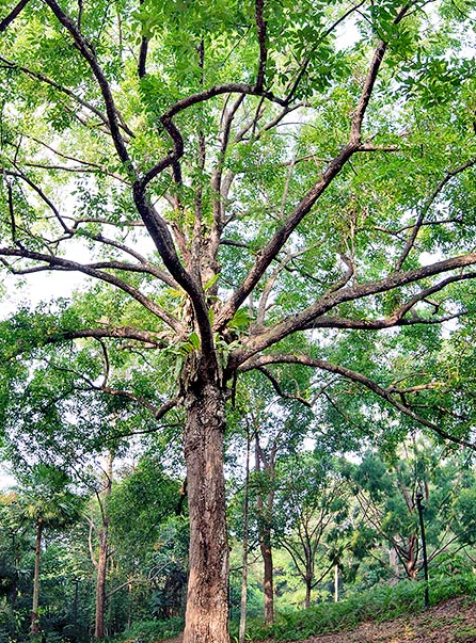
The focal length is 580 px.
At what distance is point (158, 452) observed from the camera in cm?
1415

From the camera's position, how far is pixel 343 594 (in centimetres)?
3046

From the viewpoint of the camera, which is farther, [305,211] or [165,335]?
[165,335]

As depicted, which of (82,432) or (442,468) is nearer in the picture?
(82,432)

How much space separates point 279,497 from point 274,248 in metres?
11.7

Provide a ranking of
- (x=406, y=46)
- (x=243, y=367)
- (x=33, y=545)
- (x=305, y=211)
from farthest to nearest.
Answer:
(x=33, y=545) → (x=243, y=367) → (x=305, y=211) → (x=406, y=46)

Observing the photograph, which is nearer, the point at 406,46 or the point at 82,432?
the point at 406,46

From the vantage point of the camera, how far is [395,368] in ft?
45.3

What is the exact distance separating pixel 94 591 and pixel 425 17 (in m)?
25.4

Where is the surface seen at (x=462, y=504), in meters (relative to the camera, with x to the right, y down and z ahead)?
(7.02, 5.74, 18.72)

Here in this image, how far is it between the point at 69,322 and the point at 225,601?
4.26m

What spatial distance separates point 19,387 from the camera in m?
9.40

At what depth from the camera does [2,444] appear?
9.34 metres

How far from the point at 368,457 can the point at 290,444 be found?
3.16 metres

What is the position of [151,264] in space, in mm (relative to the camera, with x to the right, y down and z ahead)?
(-1291, -840, 8549)

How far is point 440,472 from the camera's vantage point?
65.1ft

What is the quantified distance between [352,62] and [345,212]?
205 cm

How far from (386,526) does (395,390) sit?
448 inches

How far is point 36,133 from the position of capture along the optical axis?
9.49 m

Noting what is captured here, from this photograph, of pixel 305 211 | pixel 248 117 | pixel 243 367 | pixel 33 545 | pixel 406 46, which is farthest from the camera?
pixel 33 545

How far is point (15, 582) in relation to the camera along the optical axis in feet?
74.4

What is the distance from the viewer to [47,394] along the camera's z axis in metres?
9.40

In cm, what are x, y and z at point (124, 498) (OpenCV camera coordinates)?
(-317, 492, 1622)
